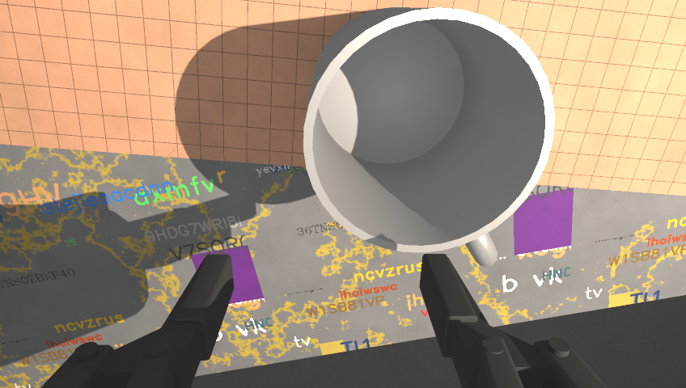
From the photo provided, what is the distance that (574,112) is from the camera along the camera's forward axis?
0.235 m

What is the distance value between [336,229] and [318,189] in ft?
0.377

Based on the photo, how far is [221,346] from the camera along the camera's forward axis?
0.291m

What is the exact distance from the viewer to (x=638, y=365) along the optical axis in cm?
128.6

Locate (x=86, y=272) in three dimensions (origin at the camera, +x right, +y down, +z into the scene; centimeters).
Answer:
(-15.7, 4.8, 26.4)

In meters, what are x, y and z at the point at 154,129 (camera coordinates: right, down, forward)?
(-0.101, -0.034, 0.230)

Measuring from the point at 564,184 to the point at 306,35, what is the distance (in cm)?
16.9

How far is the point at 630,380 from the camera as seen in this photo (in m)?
1.308

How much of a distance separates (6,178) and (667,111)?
367 mm

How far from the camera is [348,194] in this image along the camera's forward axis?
176 millimetres

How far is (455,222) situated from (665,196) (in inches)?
6.96

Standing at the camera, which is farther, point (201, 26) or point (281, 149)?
point (281, 149)

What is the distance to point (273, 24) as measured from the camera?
0.211m

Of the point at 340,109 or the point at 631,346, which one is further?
the point at 631,346

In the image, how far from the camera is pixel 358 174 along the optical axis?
0.691ft

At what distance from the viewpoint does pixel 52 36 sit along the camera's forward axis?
0.210 metres

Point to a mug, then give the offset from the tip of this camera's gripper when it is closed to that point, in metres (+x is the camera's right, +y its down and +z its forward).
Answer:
(426,128), offset (0.050, -0.060, 0.094)

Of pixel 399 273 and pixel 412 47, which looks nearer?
pixel 412 47
